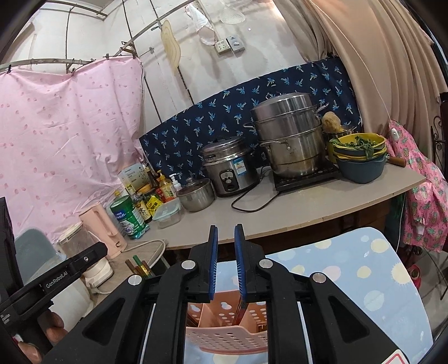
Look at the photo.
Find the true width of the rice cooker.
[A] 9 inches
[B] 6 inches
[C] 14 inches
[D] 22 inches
[A]
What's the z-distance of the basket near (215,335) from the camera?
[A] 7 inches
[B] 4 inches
[A]
